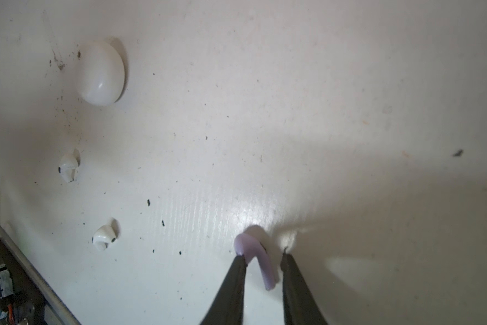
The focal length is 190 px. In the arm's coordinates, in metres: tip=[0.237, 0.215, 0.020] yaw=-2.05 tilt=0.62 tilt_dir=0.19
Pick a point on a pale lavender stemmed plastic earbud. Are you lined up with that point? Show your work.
Pale lavender stemmed plastic earbud: at (265, 268)
Where the gripper would land if lowered straight down: (268, 255)
Offset right in the picture ≈ -0.002 m
Offset up in the picture ≈ -0.007 m
Picture right, in the arm's axes = (cos(yaw), sin(yaw)) = (cos(-2.05), sin(-2.05)) = (-0.461, -0.887)
Picture up, in the arm's axes = (-sin(yaw), cos(yaw)) = (0.887, -0.461)
Move = offset right × picture right + offset up × picture up = -0.002 × (-0.461, -0.887) + (-0.007) × (0.887, -0.461) = (-0.005, 0.005) m
New position = tip + move = (0.237, 0.215) + (-0.005, 0.005) = (0.232, 0.220) m
Length of the move = √((-0.005)² + 0.005²) = 0.007 m
Lined up (within 0.02 m)? 0.007 < 0.02, so yes
